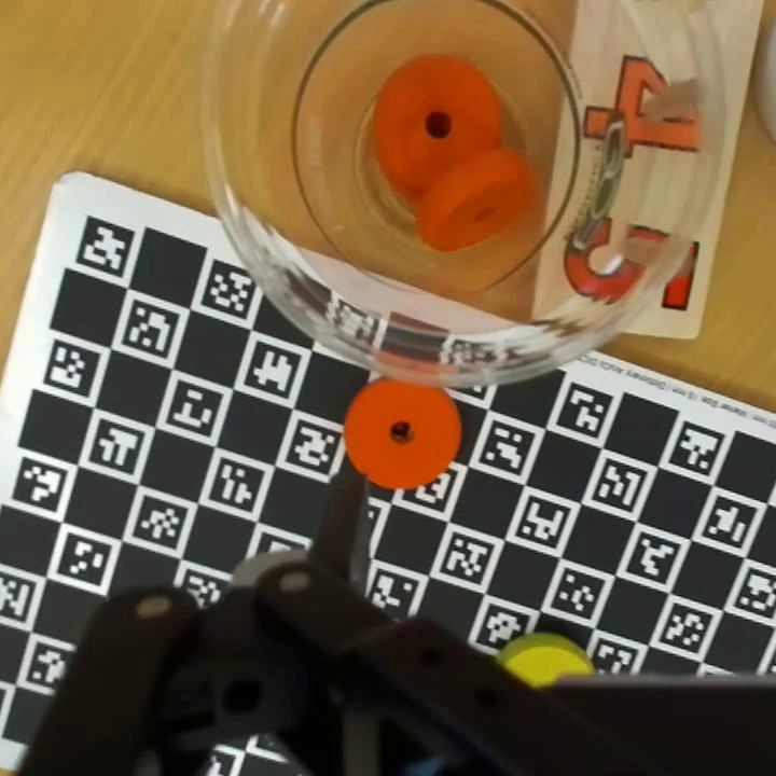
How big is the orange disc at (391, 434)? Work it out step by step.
True size ≈ 3.6 cm
Opposite edges: (344, 425), (459, 448)
Size in pixels = sqrt((459 - 344)^2 + (448 - 425)^2) = 117 px
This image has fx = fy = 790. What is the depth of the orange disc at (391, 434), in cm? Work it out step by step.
Distance = focal length * true size / size in pixels = 790 * 3.6 / 117 = 24.3 cm
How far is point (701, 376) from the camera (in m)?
0.262
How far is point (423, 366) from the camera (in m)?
0.246
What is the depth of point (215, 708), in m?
0.112
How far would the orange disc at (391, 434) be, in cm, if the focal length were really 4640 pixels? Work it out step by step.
Distance = focal length * true size / size in pixels = 4640 * 3.6 / 117 = 142.8 cm
